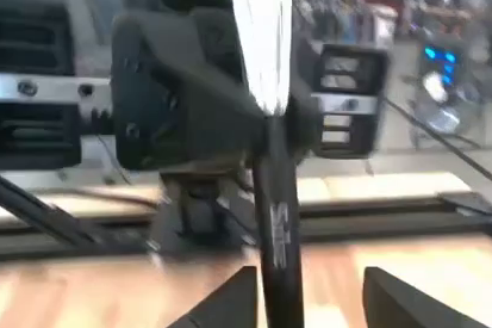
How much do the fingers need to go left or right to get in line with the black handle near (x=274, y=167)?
Left 10 millimetres
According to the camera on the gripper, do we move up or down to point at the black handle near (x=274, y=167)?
Up
